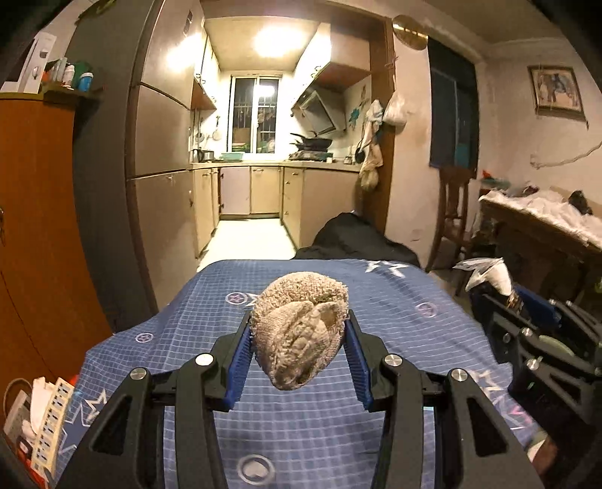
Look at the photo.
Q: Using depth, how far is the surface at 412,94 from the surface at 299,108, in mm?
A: 1803 mm
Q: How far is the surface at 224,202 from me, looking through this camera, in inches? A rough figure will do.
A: Its depth is about 117 in.
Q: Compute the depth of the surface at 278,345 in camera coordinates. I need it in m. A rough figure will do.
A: Depth: 0.09 m.
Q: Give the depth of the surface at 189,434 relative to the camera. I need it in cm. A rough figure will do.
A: Around 4 cm.
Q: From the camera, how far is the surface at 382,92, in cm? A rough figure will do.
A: 128 cm or so.
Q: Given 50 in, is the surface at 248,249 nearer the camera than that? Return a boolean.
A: False
